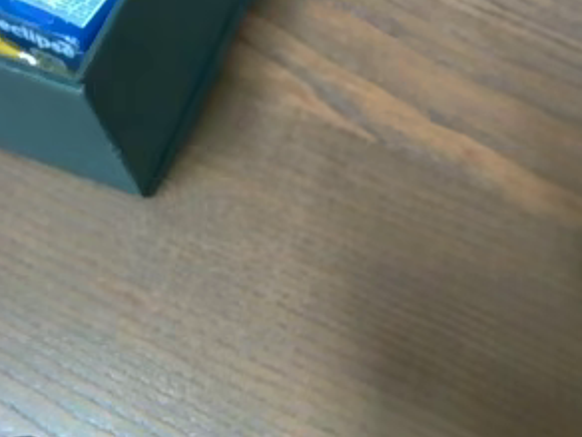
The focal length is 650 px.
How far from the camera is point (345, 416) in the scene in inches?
8.77

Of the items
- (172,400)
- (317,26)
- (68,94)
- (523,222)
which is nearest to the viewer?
(68,94)

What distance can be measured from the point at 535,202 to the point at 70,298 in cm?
17.9

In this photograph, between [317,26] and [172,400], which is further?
[317,26]

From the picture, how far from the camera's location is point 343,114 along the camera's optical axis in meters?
0.264

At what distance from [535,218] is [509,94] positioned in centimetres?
5.6

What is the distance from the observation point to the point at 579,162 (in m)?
0.256

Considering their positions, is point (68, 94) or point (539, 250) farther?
point (539, 250)

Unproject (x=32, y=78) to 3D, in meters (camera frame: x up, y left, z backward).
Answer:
(0.038, 0.070, -0.189)

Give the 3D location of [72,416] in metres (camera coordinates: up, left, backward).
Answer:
(-0.067, 0.073, -0.225)

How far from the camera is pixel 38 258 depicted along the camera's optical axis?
244mm

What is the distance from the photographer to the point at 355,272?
0.790 ft

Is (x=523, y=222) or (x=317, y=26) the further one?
(x=317, y=26)

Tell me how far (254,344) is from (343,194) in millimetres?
67

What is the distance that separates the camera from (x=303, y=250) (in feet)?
0.802

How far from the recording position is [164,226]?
248mm

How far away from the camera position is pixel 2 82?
0.198m

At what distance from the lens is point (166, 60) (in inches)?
9.01

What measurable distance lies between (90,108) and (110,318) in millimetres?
80

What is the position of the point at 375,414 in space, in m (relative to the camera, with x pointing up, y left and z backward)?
(-0.069, -0.030, -0.223)

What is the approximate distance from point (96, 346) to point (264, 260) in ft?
0.215

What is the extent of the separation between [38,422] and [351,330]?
0.363ft

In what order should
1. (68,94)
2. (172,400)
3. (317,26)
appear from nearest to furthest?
(68,94), (172,400), (317,26)
